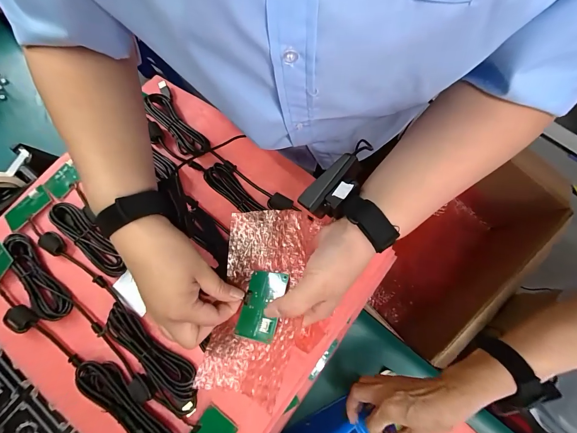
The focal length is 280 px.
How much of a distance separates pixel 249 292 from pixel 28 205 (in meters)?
0.382

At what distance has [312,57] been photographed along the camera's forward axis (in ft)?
0.625

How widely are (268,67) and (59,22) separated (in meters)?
0.181

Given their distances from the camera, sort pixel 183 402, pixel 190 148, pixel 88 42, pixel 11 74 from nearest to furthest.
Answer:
pixel 88 42 < pixel 183 402 < pixel 190 148 < pixel 11 74

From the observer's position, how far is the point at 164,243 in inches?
10.22

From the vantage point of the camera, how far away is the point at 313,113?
269mm

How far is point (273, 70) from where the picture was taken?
0.210 meters

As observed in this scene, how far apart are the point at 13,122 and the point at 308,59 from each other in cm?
72.7

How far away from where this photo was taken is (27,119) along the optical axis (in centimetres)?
60.3

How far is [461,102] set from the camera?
26.0 centimetres

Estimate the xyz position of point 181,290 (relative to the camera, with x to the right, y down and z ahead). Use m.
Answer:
(-0.097, 0.067, 0.258)

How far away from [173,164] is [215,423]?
35.0cm

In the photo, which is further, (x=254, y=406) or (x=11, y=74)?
(x=11, y=74)

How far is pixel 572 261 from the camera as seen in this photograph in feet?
4.469

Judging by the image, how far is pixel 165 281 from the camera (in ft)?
0.828

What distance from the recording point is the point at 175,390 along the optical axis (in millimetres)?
342

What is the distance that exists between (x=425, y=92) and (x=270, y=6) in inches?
5.95

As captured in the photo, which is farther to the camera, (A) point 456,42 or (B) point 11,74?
(B) point 11,74

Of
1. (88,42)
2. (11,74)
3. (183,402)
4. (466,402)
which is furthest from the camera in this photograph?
(11,74)

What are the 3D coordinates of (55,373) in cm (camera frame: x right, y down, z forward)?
(-28.7, 19.3, 35.2)

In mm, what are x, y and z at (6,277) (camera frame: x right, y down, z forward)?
(-384, 83, 387)

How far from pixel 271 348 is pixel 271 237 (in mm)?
115

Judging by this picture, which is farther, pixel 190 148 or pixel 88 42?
pixel 190 148
